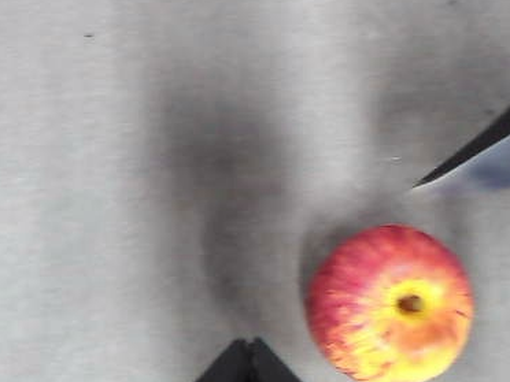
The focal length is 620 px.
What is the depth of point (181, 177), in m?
0.349
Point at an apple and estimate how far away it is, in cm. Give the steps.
Pixel: (391, 308)
Endpoints: (334, 250), (448, 364)
Apparent span = √((448 - 334)² + (364 - 250)²) = 161 px
Real span ≈ 7.6 cm
Depth = focal length × real span / apparent span = 620 × 7.6 / 161 = 29.3 cm
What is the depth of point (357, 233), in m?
0.346
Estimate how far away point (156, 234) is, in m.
0.342
